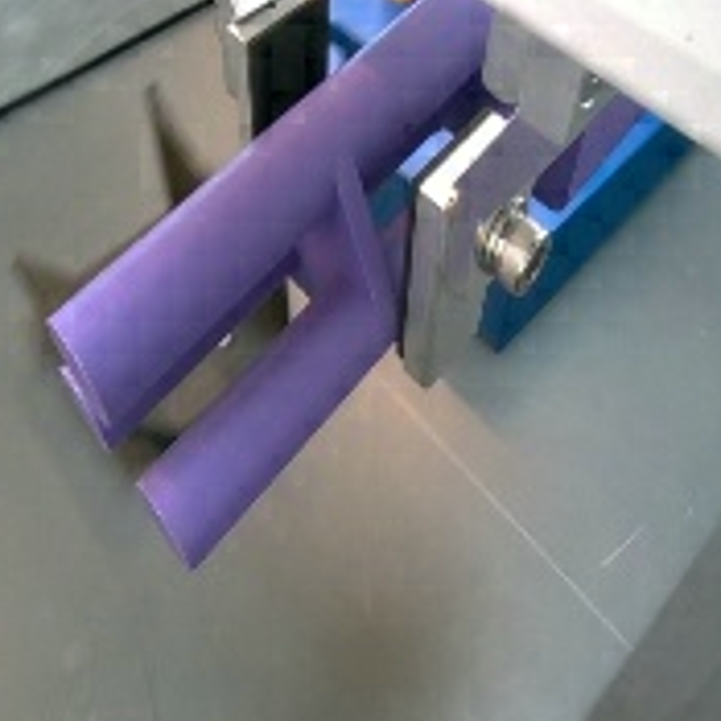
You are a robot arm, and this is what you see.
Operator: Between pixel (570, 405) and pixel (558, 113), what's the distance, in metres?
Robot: 0.28 metres
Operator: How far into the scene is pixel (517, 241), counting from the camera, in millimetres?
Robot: 106 millimetres
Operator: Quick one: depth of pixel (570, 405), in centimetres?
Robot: 35 centimetres
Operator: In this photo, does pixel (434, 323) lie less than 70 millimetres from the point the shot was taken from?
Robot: Nope
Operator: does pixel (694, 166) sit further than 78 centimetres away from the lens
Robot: Nope
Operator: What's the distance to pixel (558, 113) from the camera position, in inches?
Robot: 4 inches
